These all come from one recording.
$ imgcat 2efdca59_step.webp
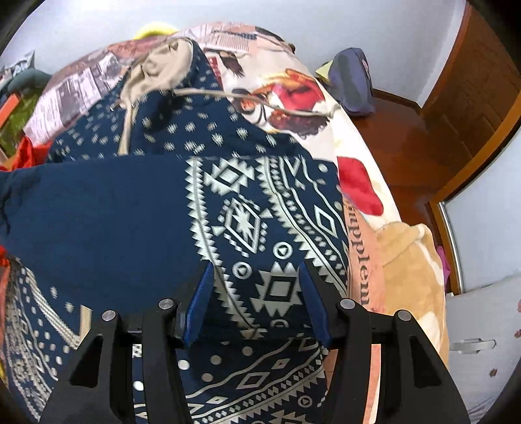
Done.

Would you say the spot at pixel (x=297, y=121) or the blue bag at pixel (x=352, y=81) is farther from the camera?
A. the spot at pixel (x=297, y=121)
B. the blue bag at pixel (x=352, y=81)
B.
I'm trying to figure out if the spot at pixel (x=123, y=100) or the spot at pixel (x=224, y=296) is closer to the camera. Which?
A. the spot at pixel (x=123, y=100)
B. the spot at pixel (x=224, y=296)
B.
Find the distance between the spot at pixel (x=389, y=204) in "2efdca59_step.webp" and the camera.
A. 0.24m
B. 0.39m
A.
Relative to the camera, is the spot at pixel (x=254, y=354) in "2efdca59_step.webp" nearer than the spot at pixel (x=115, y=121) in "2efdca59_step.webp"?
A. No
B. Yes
B.
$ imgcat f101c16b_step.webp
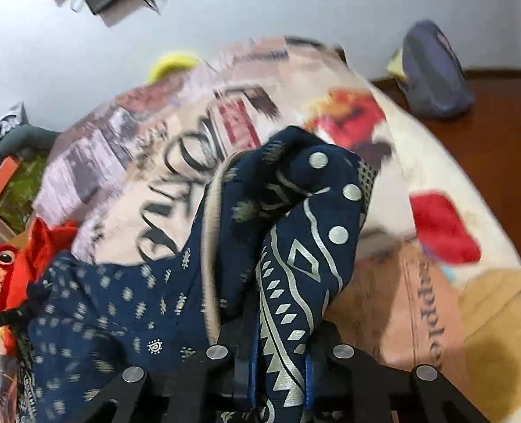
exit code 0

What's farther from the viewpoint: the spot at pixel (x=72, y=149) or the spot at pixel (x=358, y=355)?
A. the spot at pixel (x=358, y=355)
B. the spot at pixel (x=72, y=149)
B.
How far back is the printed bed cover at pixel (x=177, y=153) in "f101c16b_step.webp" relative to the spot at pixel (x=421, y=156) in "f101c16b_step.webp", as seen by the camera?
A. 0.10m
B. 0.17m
A.
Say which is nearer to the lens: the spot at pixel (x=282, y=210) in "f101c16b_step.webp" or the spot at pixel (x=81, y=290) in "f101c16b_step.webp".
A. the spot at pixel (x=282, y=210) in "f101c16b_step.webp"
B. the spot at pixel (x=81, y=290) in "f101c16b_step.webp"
A.
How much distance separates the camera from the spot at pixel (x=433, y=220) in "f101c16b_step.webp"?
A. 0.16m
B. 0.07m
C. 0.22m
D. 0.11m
C.
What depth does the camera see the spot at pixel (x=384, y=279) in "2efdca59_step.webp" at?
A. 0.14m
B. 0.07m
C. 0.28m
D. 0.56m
A.
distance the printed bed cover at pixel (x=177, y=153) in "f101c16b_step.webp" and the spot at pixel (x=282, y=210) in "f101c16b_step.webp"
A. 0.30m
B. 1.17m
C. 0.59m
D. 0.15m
A.
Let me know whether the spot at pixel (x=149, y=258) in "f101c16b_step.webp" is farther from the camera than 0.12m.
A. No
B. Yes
B.
